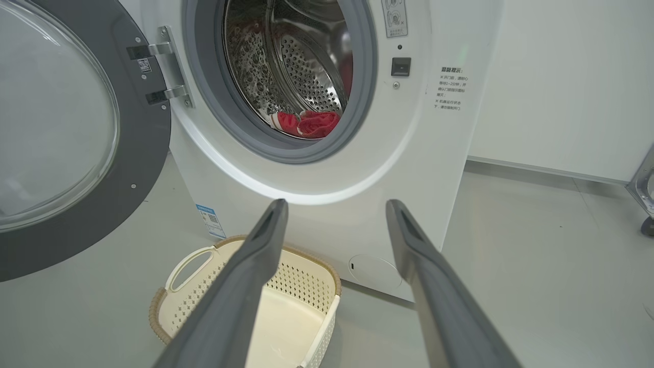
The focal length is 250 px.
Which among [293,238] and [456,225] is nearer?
[293,238]

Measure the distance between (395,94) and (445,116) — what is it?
6.5 centimetres

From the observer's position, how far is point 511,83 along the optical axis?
27.75 inches

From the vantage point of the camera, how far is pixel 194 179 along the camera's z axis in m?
0.554

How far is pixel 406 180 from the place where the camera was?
0.347 m

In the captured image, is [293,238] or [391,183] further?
[293,238]

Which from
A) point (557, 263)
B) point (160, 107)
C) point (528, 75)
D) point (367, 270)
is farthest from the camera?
point (528, 75)

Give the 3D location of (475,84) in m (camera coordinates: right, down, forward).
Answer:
(0.155, -0.101, 0.255)

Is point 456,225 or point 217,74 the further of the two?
point 456,225

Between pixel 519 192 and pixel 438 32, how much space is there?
79.2cm

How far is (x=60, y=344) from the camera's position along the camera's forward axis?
1.544ft

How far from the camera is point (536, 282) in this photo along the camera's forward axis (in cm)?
54.3

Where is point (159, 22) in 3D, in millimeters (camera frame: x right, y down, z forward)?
(-265, -256, 390)

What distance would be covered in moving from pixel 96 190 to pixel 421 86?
0.465m

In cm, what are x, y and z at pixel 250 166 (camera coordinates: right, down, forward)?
(-14.6, -3.1, 48.8)

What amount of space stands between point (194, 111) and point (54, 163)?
0.718 feet

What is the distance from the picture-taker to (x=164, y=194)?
2.968 ft

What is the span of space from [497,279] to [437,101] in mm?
493

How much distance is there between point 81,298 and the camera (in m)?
0.561

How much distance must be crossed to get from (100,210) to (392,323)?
533mm

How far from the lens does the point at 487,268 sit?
1.910ft

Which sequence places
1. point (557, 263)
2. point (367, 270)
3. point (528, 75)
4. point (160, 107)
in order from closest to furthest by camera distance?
point (160, 107), point (367, 270), point (557, 263), point (528, 75)

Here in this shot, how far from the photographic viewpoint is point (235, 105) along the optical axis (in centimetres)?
47.8
